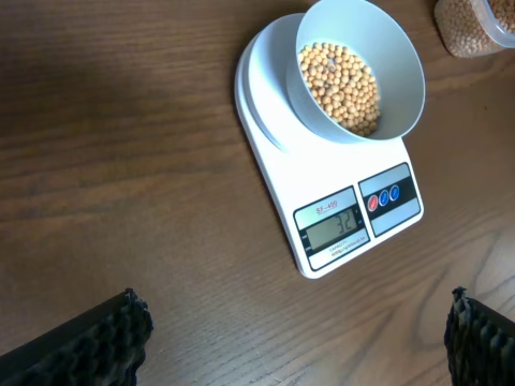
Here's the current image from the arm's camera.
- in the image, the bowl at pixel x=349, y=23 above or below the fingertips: above
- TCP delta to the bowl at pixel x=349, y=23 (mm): right by 41, up by 72, forward by 260
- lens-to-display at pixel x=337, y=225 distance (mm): 311
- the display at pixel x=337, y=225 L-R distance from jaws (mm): right by 33
